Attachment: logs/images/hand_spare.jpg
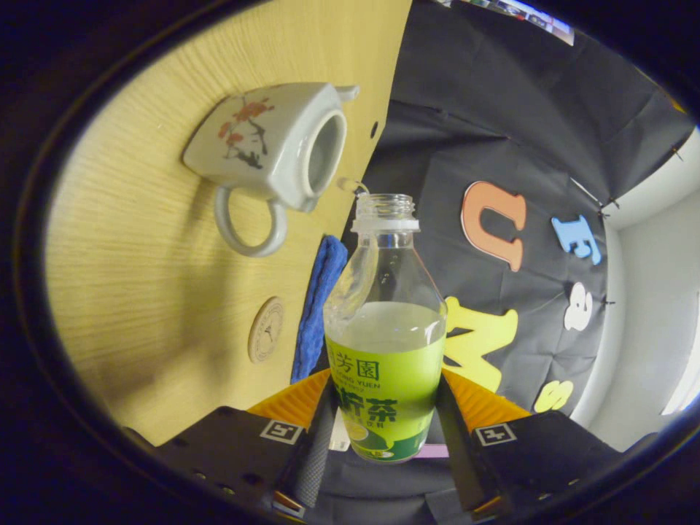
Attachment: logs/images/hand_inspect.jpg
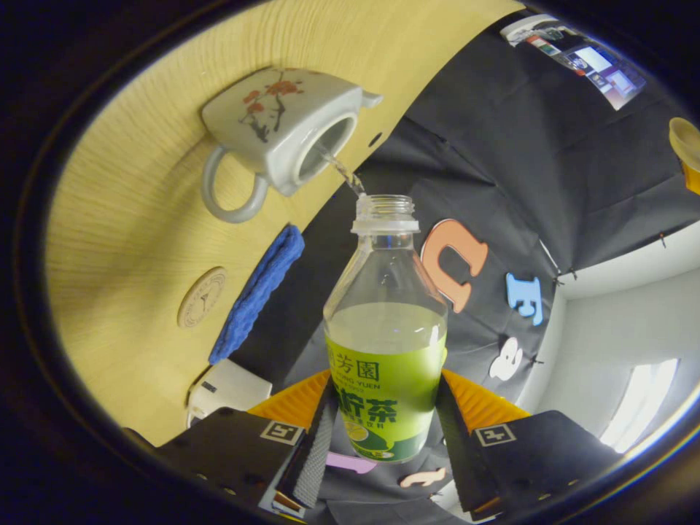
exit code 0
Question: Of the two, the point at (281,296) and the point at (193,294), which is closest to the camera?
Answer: the point at (193,294)

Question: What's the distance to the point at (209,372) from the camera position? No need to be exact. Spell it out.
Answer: three hundred ninety-nine millimetres

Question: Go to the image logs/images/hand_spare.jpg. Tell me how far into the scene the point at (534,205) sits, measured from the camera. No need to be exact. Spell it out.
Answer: seven hundred twenty-two millimetres

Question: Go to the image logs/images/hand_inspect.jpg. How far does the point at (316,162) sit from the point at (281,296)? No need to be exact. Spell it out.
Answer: five hundred fifty-four millimetres

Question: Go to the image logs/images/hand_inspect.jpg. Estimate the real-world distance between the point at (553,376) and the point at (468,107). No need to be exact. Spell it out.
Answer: two thousand six hundred twenty-three millimetres

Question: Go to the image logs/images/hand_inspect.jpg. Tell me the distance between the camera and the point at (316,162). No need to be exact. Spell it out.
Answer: one hundred eighteen millimetres

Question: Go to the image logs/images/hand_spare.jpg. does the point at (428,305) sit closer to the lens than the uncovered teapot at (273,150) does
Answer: no

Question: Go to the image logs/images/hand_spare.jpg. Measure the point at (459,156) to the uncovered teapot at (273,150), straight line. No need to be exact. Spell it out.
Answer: eight hundred sixty-seven millimetres

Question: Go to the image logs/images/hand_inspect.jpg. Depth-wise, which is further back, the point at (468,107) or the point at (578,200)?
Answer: the point at (578,200)

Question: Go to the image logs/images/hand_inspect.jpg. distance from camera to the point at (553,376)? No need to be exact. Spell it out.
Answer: one thousand three hundred seventy-five millimetres

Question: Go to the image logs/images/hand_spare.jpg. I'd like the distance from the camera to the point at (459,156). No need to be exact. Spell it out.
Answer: seven hundred ten millimetres

